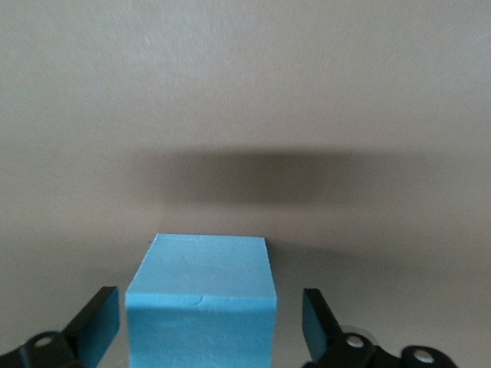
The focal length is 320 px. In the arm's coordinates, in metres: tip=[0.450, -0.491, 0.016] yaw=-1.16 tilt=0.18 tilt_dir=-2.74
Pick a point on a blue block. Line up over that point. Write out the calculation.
Blue block: at (202, 302)
Going straight down, the gripper lands at: (211, 295)
Offset right in the image ~ 0.000 m
Offset up in the image ~ 0.024 m, after correcting for the viewing angle (in raw pixels, the point is below the landing spot)
Image right, in the arm's axes = (cos(yaw), sin(yaw)) = (cos(-1.16), sin(-1.16)) = (0.399, -0.917)
Image up, in the arm's axes = (-sin(yaw), cos(yaw)) = (0.917, 0.399)
Move = offset right * image right + offset up * image up = 0.000 * (0.399, -0.917) + 0.024 * (0.917, 0.399) = (0.022, 0.010) m
Goal = tip + move = (0.450, -0.491) + (0.022, 0.010) = (0.472, -0.481) m
Length of the move = sqrt(0.022**2 + 0.010**2) = 0.024 m
Lined up to begin with (within 0.02 m)? 0.024 >= 0.02, so no
